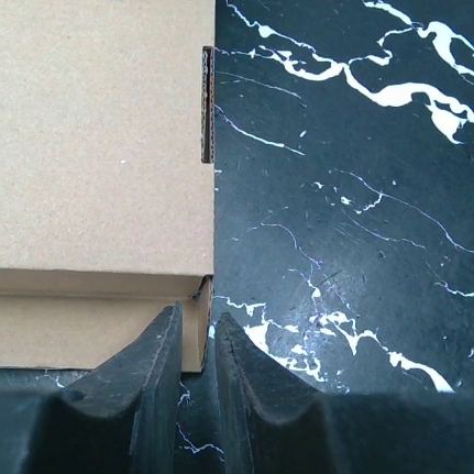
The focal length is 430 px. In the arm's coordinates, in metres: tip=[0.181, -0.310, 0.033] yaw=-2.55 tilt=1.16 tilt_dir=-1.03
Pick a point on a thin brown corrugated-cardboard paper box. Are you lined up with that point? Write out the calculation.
Thin brown corrugated-cardboard paper box: pixel (35, 132)
Where the gripper would land if lowered vertically: (192, 328)
Error right in the image ≈ -0.059 m
Error up in the image ≈ 0.063 m
Image right, in the arm's axes = (cos(yaw), sin(yaw)) = (cos(-2.55), sin(-2.55)) = (-0.830, -0.558)
Image up, in the arm's axes = (-sin(yaw), cos(yaw)) = (0.558, -0.830)
Move = error right · image right + error up · image up = -0.059 · (-0.830, -0.558) + 0.063 · (0.558, -0.830) = (0.084, -0.019) m
Goal = tip + move = (0.181, -0.310) + (0.084, -0.019) = (0.265, -0.329) m
Length of the move = √(0.084² + (-0.019)²) = 0.086 m
Lined up (within 0.02 m)? 0.086 ≥ 0.02, so no
